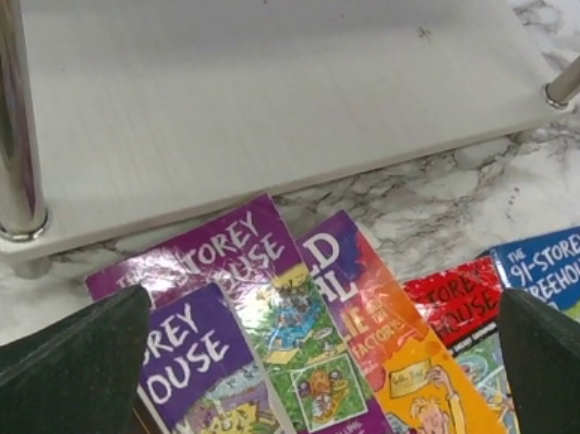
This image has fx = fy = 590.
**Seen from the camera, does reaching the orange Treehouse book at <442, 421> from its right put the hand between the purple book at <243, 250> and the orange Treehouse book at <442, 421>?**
No.

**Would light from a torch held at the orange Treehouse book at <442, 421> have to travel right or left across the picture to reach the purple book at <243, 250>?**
Left.

